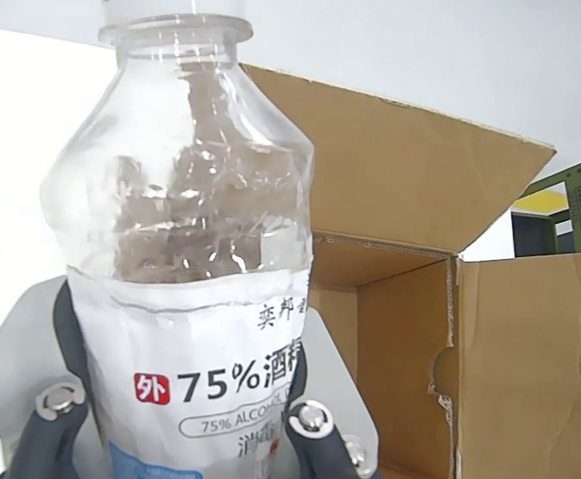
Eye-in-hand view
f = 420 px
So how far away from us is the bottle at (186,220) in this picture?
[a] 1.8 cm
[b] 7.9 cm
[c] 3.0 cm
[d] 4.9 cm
b
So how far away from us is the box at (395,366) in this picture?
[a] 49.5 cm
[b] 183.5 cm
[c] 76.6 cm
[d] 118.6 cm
a
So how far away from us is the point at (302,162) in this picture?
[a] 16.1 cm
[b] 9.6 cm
b
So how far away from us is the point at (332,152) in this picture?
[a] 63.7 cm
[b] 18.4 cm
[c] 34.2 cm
c
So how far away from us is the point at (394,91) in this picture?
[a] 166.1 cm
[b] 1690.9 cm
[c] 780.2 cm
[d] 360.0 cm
a
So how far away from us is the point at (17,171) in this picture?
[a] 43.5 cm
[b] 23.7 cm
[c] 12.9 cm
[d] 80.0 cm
a
